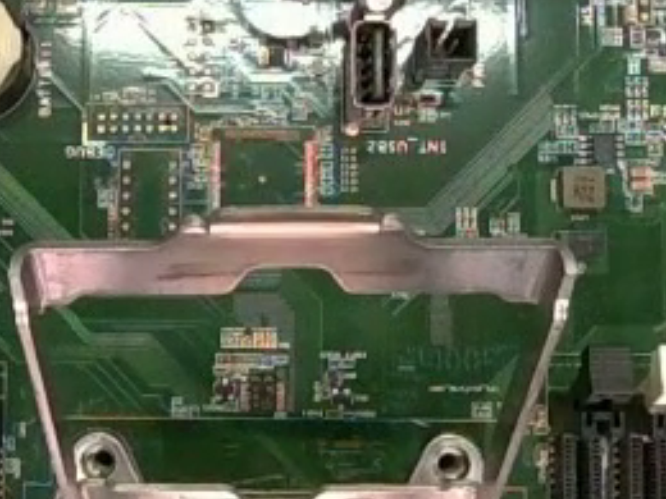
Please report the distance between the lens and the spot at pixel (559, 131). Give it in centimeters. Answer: The depth is 17 cm.
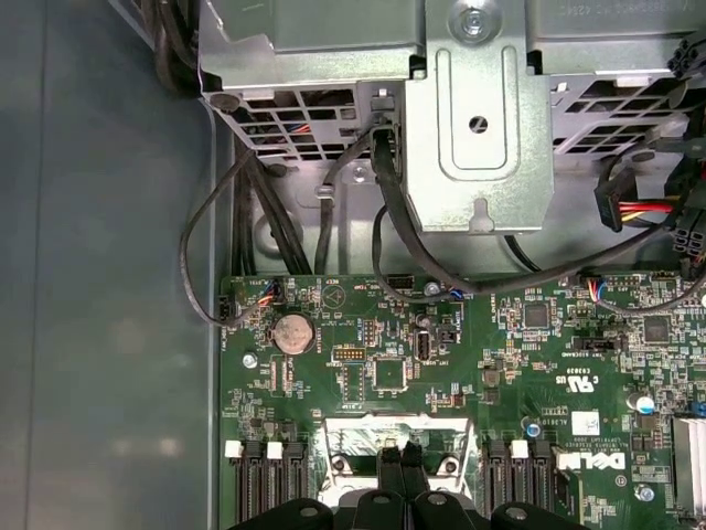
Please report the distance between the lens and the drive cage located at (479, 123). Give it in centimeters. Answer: The depth is 15 cm.
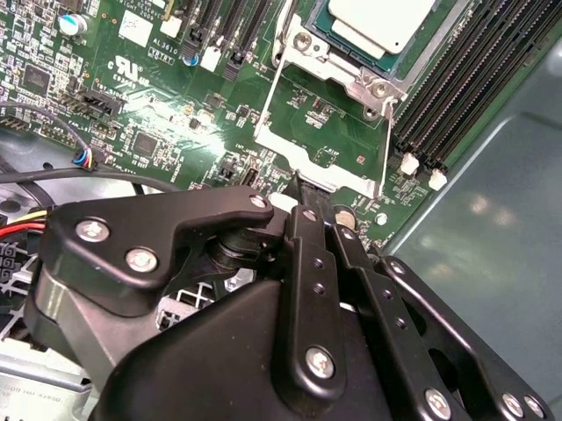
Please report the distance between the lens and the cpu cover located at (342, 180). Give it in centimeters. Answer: The depth is 20 cm.
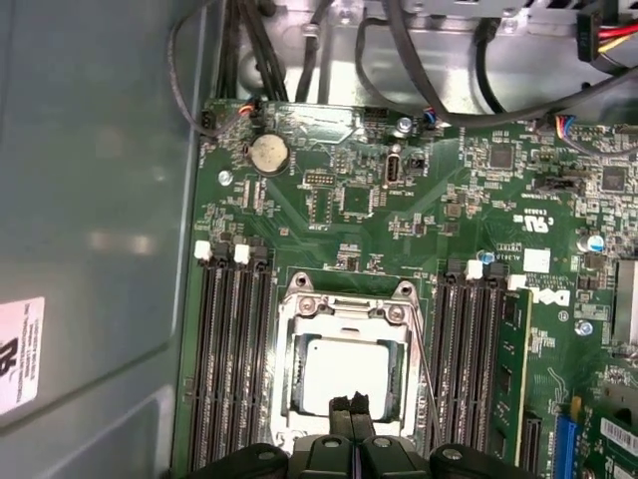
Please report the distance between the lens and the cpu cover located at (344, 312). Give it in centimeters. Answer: The depth is 20 cm.
